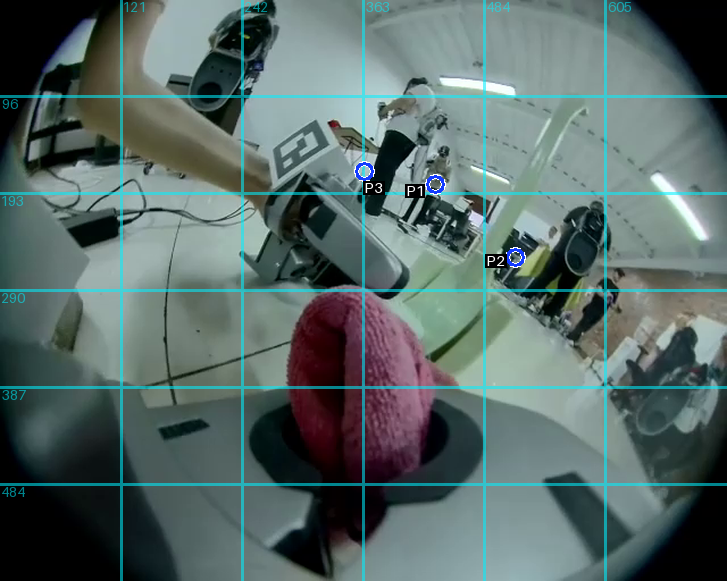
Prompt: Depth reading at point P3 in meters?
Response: 2.71 m

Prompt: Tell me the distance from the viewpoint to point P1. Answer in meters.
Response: 2.71 m

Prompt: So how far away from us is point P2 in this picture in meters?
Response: 3.21 m

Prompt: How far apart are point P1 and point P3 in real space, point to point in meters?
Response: 1.32 m

